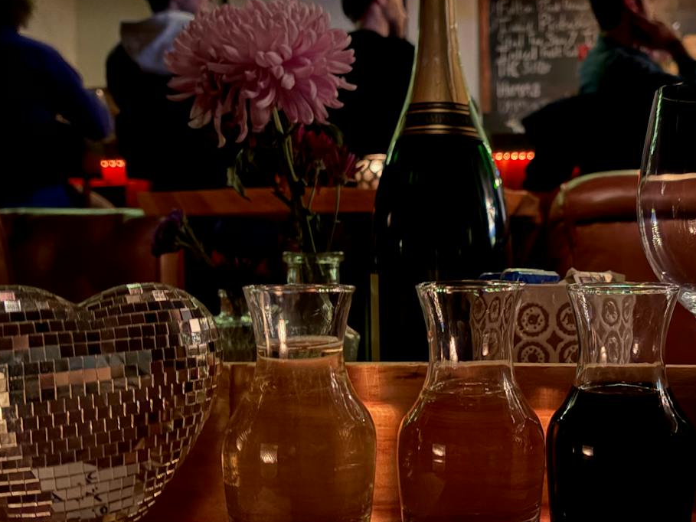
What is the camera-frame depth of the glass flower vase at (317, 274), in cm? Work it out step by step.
Opposite edges: (323, 252), (346, 361)
Physical span across the view ≈ 10.5 cm
Apparent span = √((346 − 323)² + (361 − 252)²) = 111 px
Focal length ≈ 790 px
Depth = focal length × physical span / apparent span = 790 × 10.5 / 111 = 74.7 cm
